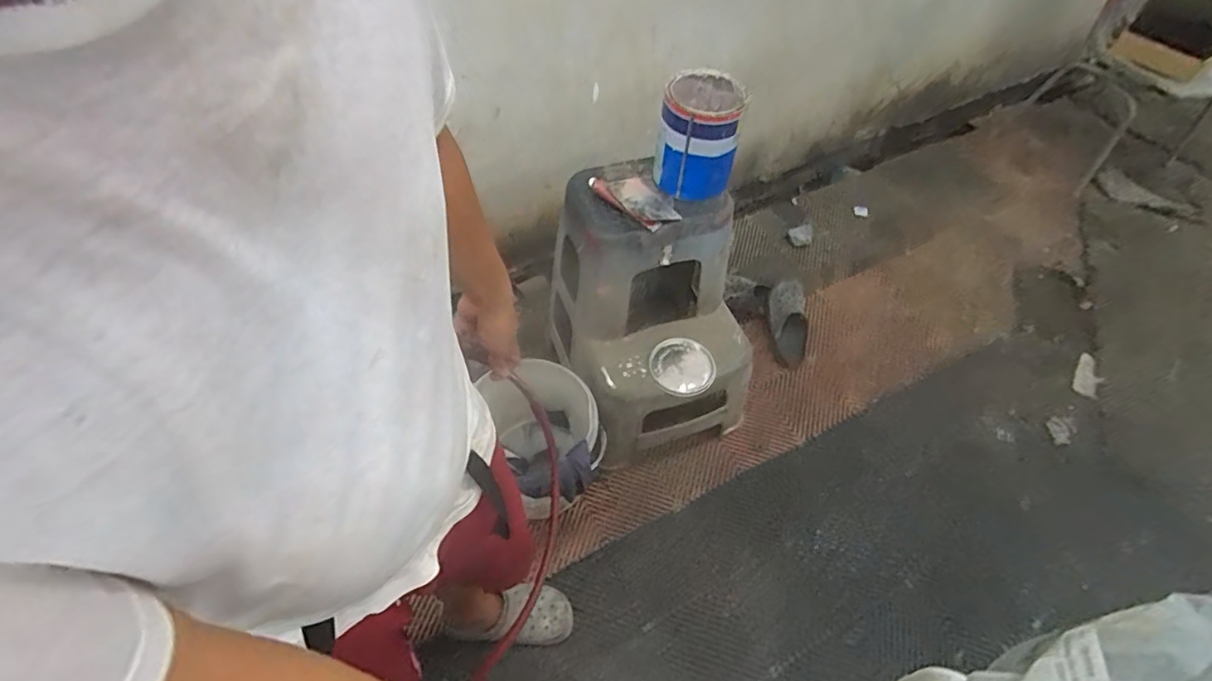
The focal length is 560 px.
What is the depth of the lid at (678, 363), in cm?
130.6
